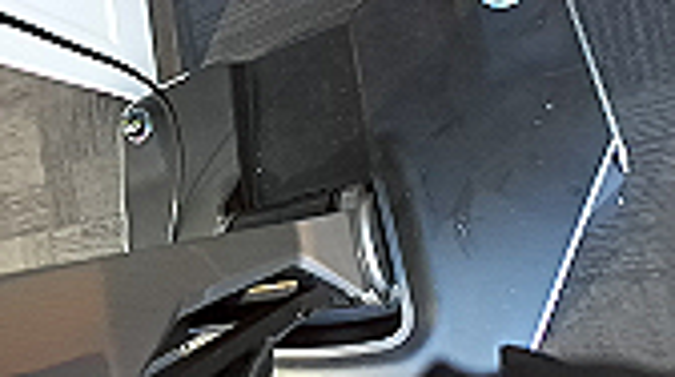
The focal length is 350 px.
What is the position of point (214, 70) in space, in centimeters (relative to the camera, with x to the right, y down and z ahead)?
(-17.2, -18.6, 53.4)

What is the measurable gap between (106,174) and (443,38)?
926mm

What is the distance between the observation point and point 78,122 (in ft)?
3.220

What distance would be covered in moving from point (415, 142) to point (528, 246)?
0.528ft

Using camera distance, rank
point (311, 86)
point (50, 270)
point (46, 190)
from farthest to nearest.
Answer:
point (46, 190) → point (311, 86) → point (50, 270)

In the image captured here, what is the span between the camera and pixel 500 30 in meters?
0.387

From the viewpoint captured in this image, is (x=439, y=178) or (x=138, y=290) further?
(x=439, y=178)

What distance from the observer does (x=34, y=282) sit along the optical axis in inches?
4.08

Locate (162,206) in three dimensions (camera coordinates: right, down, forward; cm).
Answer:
(-25.5, 2.3, 54.0)

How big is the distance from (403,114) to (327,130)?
0.112 m

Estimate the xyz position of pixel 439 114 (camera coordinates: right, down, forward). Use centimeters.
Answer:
(12.8, -8.9, 40.2)

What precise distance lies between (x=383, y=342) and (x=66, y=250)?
103.0 cm

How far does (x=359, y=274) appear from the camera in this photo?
0.315 meters

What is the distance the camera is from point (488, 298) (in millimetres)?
362

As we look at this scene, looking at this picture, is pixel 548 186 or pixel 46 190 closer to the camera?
pixel 548 186

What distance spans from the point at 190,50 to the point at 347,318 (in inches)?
30.02

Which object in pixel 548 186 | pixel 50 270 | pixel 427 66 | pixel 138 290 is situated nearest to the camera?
pixel 50 270

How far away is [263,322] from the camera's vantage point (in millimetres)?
214

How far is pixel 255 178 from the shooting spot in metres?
0.508

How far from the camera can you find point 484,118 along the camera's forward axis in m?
0.384

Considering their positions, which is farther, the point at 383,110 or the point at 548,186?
the point at 383,110

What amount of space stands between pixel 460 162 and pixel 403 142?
2.66 inches

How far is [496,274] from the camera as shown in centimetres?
36.2
